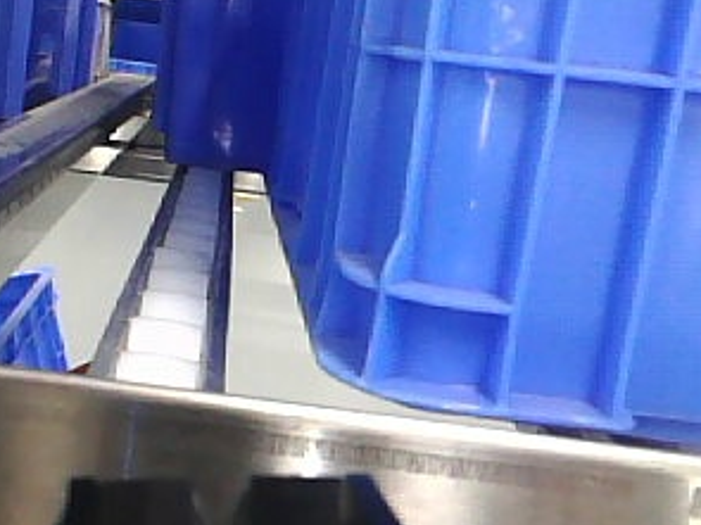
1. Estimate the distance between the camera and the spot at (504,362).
approx. 28.7 cm
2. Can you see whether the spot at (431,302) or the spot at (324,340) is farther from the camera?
the spot at (324,340)
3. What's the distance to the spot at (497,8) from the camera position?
approx. 27.2 cm
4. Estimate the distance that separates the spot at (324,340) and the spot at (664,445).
approx. 9.2 cm
